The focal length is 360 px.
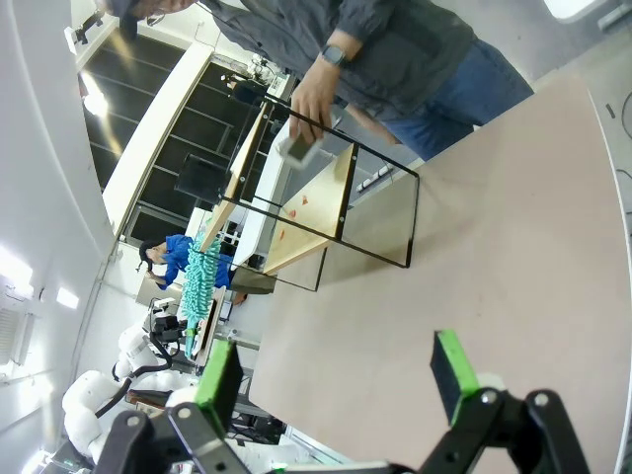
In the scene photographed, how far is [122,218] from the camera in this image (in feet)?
14.94

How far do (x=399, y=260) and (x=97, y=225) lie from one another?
4.54 metres

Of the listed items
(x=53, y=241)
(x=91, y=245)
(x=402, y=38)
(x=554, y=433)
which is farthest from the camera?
(x=91, y=245)

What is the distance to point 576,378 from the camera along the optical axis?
28.4 centimetres

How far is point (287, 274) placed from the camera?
50.03 inches

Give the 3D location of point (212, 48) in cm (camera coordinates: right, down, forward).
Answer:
(-176.1, -331.4, 522.5)

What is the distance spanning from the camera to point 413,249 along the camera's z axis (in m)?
0.65

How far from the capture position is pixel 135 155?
182.16 inches

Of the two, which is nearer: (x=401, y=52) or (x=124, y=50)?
(x=401, y=52)

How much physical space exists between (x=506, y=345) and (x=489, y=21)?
8.246 feet

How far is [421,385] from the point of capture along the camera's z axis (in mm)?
500

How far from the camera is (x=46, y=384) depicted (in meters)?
3.33

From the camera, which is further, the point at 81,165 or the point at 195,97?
the point at 195,97

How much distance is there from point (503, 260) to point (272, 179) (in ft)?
5.90

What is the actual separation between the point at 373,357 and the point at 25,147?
247.4 centimetres

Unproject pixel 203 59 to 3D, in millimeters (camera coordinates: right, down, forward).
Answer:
(-1885, -3086, 5190)

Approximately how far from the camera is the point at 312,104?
61.7 centimetres

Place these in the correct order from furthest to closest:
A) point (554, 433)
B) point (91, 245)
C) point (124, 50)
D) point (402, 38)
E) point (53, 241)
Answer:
point (124, 50) → point (91, 245) → point (53, 241) → point (402, 38) → point (554, 433)

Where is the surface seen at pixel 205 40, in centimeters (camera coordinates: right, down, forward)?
(-186.2, -342.0, 510.2)

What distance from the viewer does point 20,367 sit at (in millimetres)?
2441

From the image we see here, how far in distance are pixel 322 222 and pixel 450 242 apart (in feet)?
0.78

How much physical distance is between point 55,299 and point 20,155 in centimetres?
217.5

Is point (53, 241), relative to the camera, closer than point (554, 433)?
No
